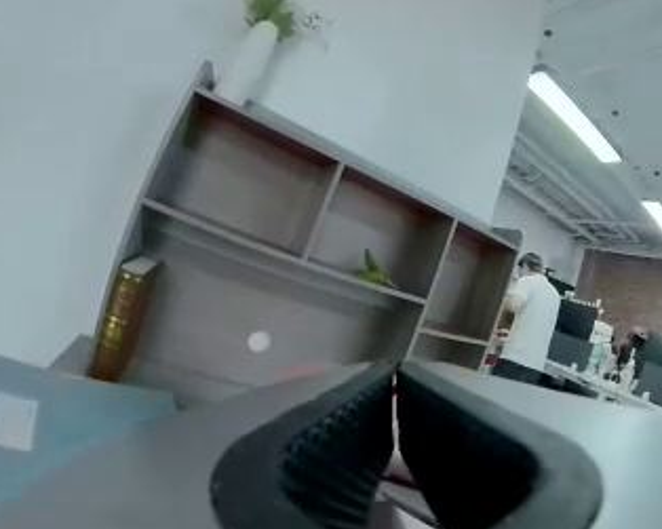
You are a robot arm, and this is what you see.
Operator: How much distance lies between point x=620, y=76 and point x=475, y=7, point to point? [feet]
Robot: 5.7
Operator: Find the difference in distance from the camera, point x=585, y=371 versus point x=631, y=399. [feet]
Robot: 1.5
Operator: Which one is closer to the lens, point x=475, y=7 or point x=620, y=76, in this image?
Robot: point x=475, y=7
